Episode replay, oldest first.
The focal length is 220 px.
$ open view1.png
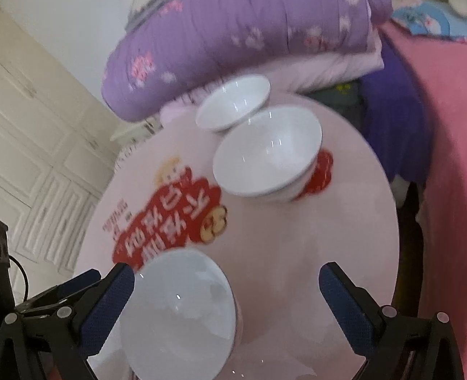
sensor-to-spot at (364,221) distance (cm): 18
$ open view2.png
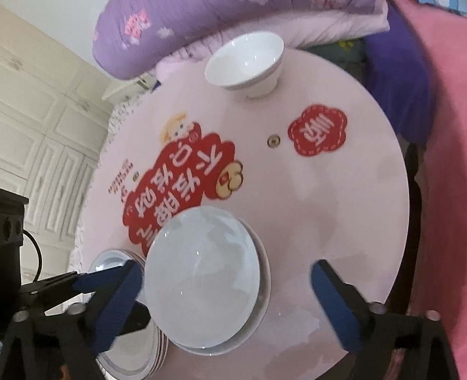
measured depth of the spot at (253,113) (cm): 30
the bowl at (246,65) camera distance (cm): 29
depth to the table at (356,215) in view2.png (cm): 19
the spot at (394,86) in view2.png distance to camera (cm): 37
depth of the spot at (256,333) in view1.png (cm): 18
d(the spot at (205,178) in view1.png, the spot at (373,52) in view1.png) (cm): 53
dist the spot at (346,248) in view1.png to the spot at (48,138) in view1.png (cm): 213
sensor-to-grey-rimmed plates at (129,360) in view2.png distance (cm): 22
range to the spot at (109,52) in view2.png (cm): 58
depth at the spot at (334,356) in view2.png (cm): 15
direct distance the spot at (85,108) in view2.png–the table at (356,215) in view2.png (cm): 217
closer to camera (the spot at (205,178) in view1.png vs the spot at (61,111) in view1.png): spot at (205,178) in view1.png
